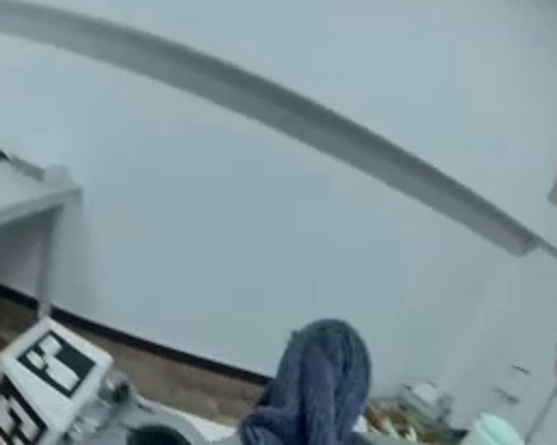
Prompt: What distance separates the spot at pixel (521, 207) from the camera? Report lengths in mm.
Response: 1511 millimetres

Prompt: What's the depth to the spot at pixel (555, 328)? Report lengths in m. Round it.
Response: 1.81 metres

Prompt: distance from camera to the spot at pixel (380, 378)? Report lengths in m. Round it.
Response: 1.80 metres

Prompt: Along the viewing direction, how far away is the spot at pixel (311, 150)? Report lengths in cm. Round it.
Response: 152 centimetres

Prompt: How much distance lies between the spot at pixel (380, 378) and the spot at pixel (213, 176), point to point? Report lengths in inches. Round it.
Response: 60 inches

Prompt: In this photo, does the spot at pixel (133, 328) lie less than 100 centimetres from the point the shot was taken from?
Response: no

